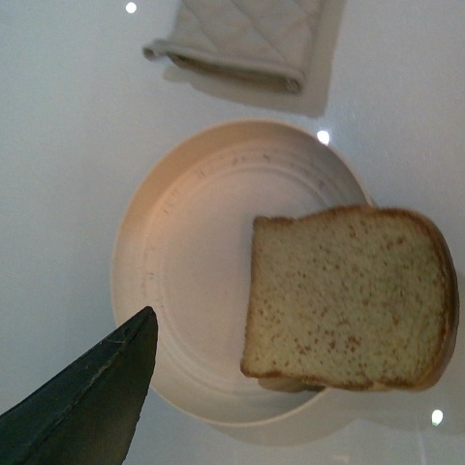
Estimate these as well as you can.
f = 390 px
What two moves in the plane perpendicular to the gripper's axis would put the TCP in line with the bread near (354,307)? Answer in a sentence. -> Move the gripper 33 mm to the right and 78 mm down.
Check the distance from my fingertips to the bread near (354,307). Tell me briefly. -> 130 mm.
